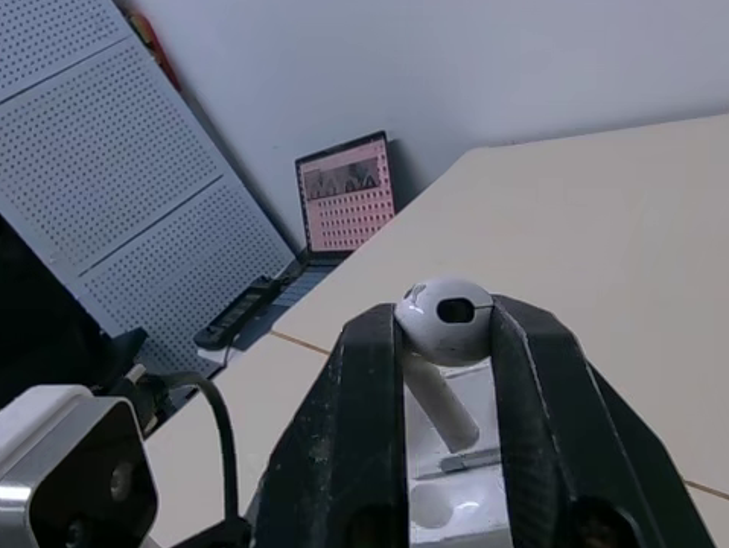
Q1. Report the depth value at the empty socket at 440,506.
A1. Approximately 110 millimeters.

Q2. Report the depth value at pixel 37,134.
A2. Approximately 1215 millimeters.

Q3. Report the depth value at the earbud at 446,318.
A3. Approximately 95 millimeters.

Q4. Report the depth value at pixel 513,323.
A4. Approximately 83 millimeters.

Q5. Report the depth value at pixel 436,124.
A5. Approximately 870 millimeters.

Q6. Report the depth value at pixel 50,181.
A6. Approximately 1234 millimeters.

